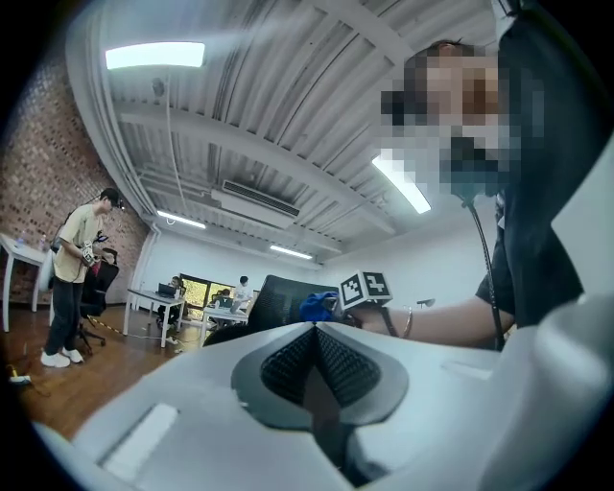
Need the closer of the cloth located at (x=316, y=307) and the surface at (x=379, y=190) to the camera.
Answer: the cloth located at (x=316, y=307)
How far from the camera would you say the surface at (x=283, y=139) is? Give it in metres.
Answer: 1.622 metres
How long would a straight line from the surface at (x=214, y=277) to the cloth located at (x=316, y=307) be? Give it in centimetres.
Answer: 463.6 centimetres
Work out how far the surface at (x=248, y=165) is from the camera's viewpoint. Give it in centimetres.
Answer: 201.1 centimetres
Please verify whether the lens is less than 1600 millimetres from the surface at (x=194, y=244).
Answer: no
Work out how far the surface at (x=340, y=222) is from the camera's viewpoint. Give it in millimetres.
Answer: 3366 millimetres
